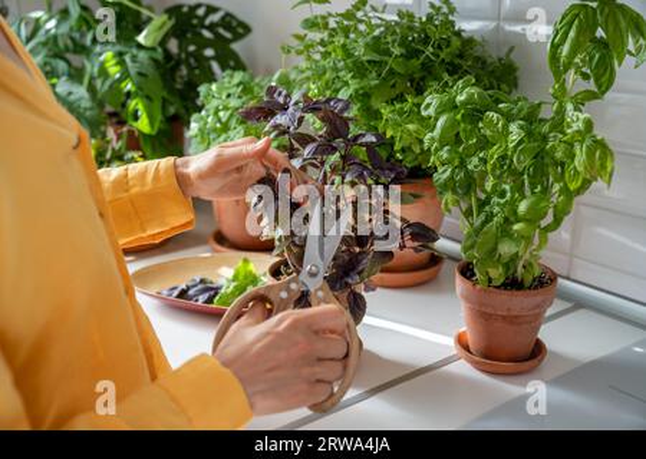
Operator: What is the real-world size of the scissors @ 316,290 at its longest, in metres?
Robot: about 0.214 metres
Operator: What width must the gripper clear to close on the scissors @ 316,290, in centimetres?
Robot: about 11.3 centimetres
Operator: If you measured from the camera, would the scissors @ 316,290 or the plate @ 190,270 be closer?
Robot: the scissors
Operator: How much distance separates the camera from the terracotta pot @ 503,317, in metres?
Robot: about 1.402 metres
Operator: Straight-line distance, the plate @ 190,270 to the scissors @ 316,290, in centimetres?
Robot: about 50.4 centimetres
